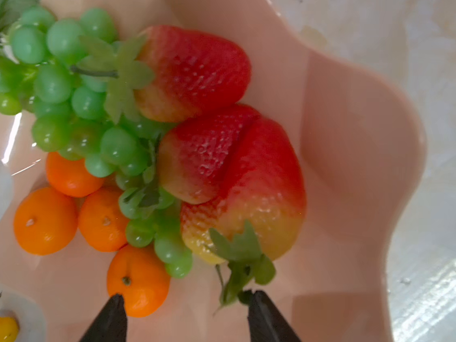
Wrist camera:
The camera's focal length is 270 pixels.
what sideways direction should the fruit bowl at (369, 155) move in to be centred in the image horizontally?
left
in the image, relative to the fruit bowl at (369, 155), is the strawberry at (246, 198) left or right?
left
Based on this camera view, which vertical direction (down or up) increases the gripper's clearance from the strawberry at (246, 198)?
down
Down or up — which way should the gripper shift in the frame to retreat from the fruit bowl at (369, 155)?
down
